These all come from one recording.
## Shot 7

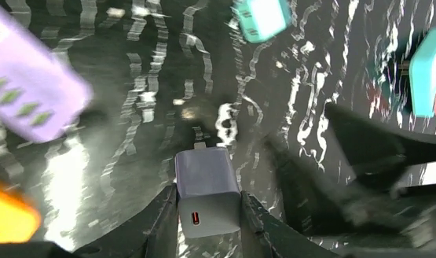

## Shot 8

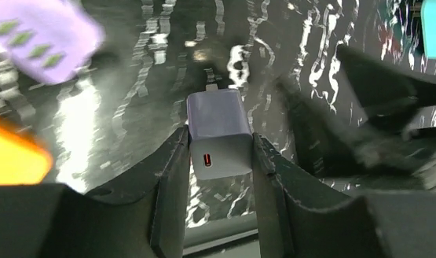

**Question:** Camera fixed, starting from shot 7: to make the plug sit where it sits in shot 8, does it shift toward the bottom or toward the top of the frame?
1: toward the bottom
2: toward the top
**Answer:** 2

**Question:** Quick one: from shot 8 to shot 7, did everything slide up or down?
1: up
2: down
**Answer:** 2

